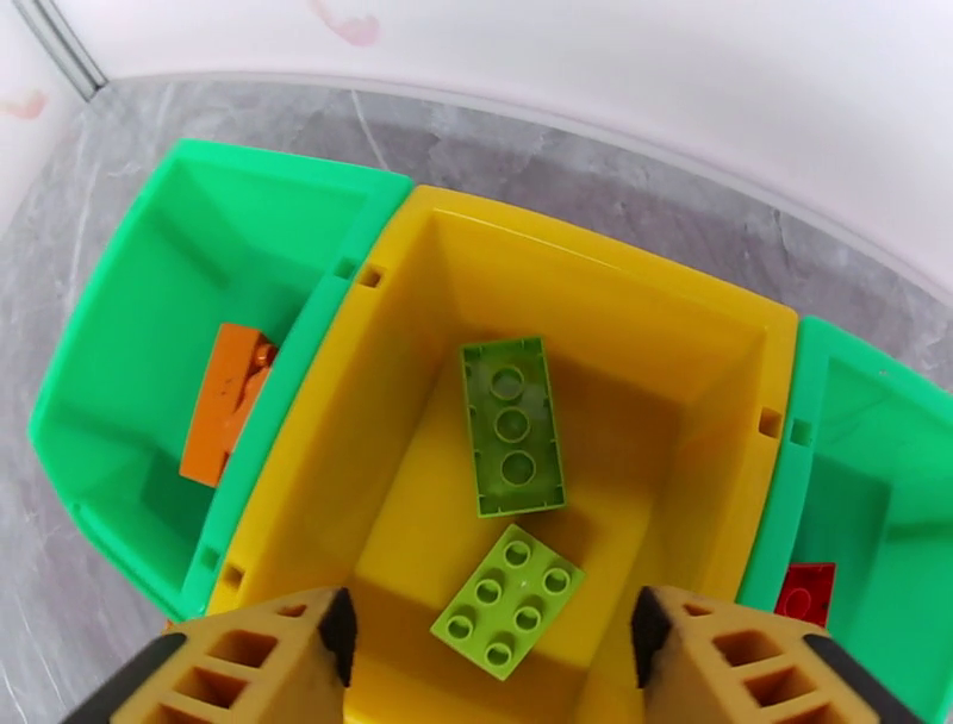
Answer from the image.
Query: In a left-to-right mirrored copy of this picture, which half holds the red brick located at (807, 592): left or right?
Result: Left
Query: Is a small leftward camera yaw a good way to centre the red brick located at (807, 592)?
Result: No
